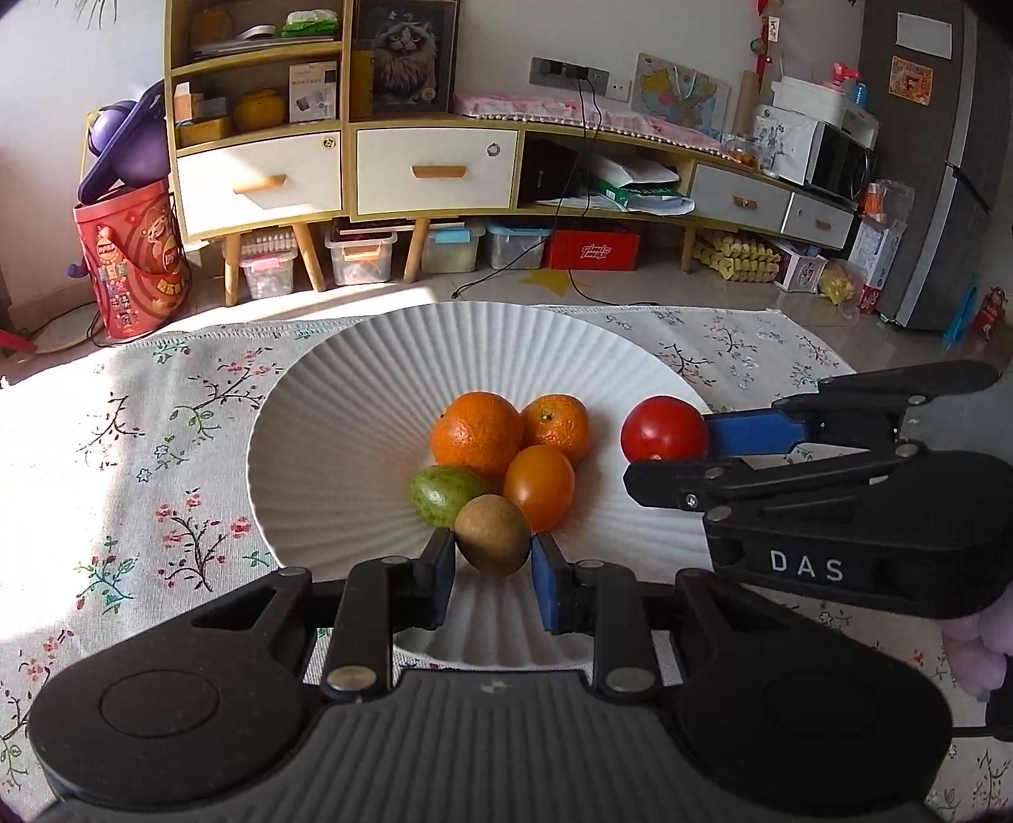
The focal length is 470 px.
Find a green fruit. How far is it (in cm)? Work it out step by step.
Pixel: (441, 490)
Edges: (419, 514), (467, 468)
Span in the image = √((467 − 419)² + (514 − 468)²) = 66 px
Actual span ≈ 2.6 cm
Depth = focal length × actual span / span in the image = 470 × 2.6 / 66 = 18.5 cm
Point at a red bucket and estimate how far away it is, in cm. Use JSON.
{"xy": [135, 261], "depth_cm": 78.2}
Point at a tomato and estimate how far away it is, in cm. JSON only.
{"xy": [663, 427], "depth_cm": 16.9}
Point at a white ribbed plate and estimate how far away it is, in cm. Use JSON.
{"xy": [339, 441], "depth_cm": 20.3}
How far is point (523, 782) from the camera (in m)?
0.042
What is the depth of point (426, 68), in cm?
92.8
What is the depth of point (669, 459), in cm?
16.7
